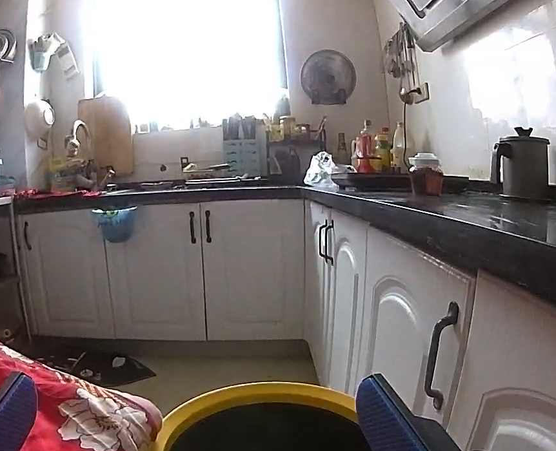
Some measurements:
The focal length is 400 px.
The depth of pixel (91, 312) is 157 centimeters.
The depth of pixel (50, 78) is 194 centimeters.
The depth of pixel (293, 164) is 198 centimeters.
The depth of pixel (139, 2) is 206 centimeters.
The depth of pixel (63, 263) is 153 centimeters.
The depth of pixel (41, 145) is 188 centimeters.
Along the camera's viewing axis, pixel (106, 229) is 143 centimeters out.
